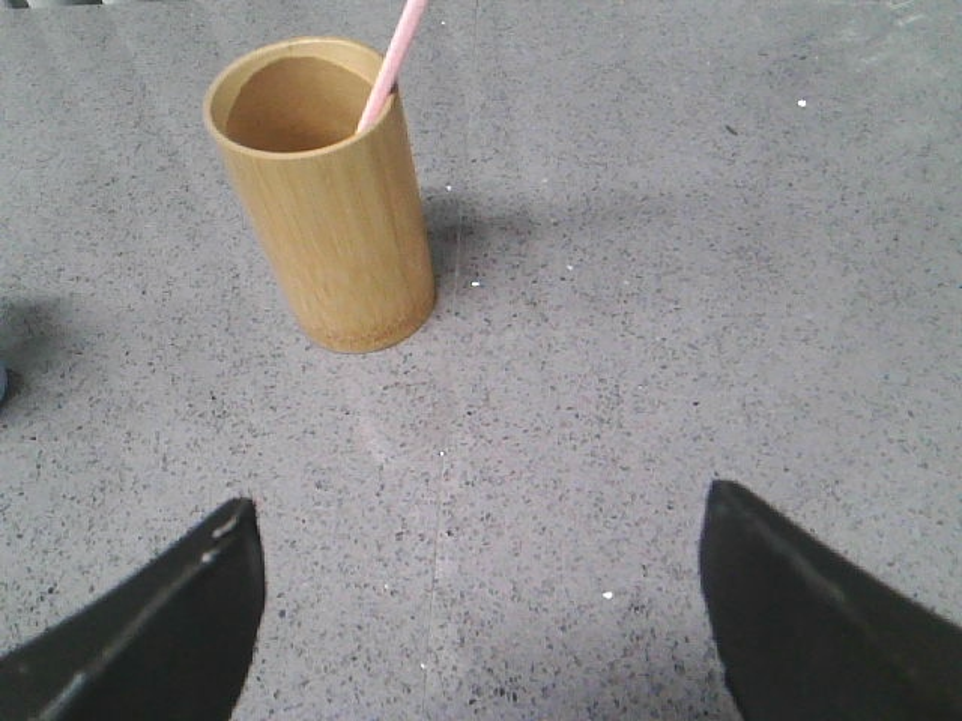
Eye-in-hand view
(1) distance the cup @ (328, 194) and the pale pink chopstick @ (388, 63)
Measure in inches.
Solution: ~2 in
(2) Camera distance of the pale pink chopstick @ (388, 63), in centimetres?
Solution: ~29 cm
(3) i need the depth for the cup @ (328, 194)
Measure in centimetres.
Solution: ~29 cm
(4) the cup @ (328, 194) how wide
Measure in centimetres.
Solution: ~7 cm
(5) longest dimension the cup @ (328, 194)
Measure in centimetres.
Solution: ~15 cm
